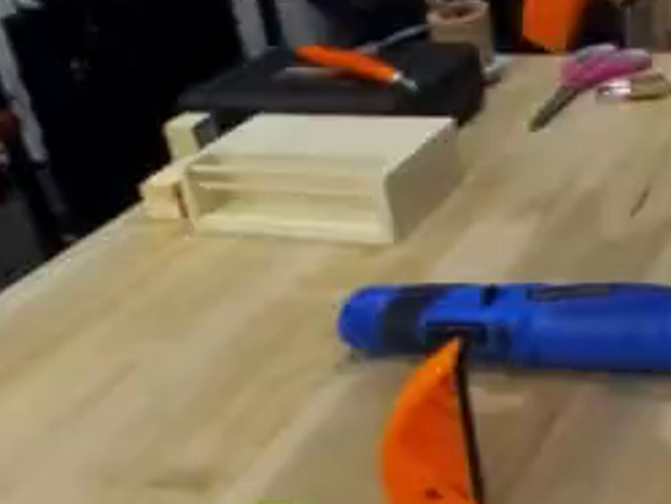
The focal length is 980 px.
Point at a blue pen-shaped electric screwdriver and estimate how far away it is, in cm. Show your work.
Location: (637, 327)
Edge pixels: (541, 287), (541, 365)
Apparent span = 365 - 287 = 78 px
Real span ≈ 4.1 cm
Depth = focal length * real span / apparent span = 980 * 4.1 / 78 = 51.5 cm
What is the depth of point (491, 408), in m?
0.508
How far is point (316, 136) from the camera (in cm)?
74.8
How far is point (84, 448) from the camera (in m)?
0.535
